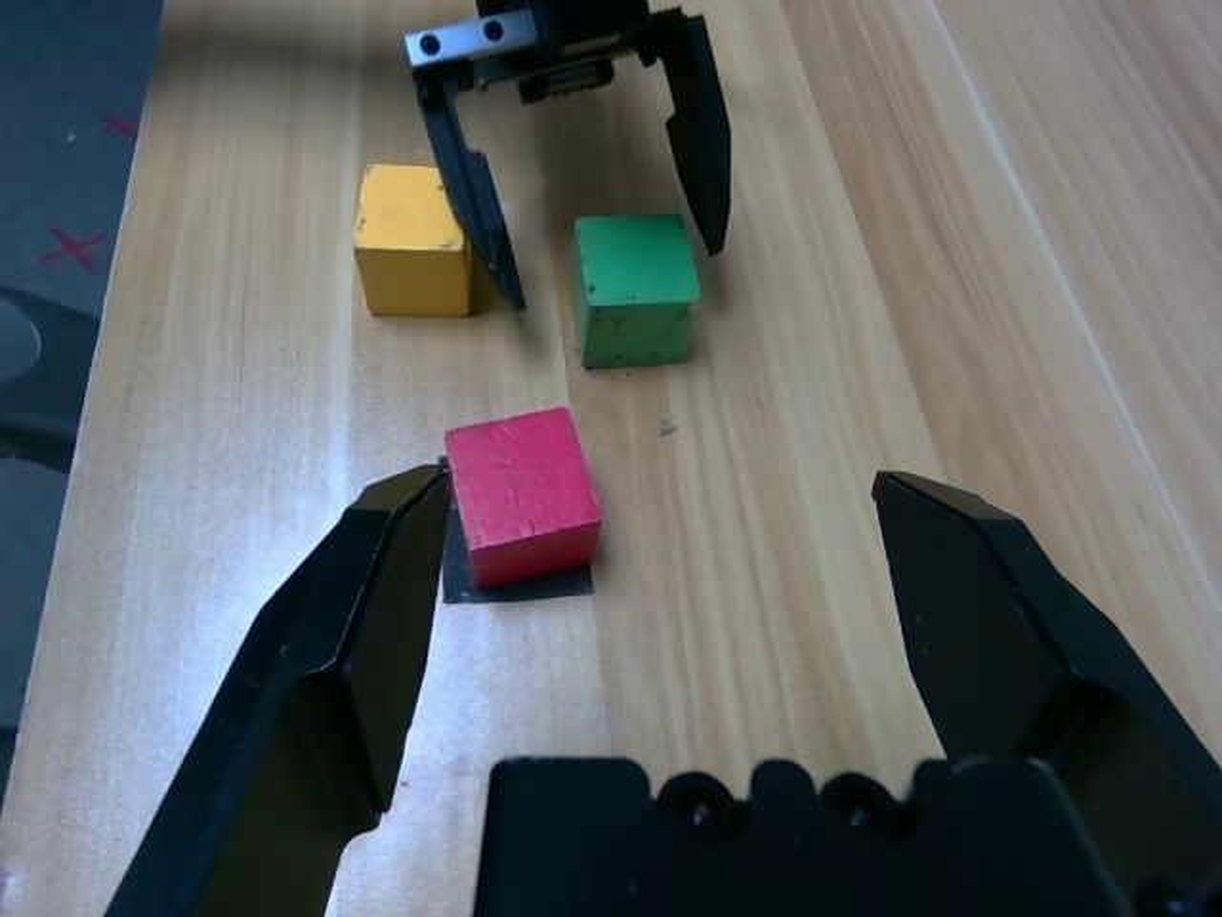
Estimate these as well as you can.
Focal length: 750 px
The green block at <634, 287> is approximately 45 mm in width.
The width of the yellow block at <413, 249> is 40 mm.
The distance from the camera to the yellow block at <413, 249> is 270 mm.
